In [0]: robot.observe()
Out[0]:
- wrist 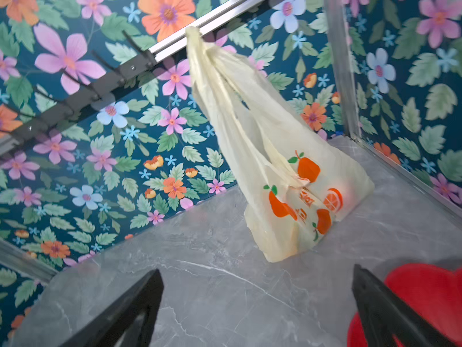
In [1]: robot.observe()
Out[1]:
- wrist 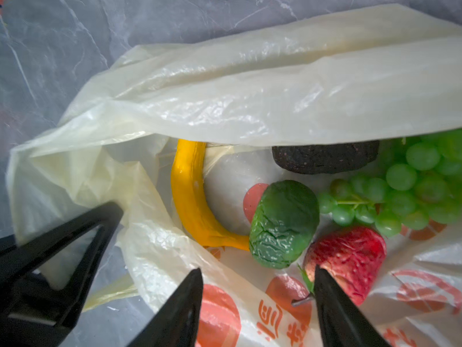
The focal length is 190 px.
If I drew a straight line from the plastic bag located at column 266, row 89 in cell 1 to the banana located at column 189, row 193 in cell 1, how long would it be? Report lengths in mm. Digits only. 142
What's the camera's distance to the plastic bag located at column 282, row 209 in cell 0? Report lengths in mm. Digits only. 281
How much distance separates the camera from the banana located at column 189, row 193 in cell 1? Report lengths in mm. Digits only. 200
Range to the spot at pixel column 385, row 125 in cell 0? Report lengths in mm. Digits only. 428
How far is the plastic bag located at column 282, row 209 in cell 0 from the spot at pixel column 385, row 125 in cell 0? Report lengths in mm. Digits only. 370
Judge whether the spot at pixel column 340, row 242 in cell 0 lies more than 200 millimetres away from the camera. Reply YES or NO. YES.
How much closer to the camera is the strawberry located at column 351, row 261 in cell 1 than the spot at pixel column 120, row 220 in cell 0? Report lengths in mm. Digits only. 604
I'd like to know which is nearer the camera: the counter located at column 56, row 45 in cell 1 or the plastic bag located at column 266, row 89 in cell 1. plastic bag
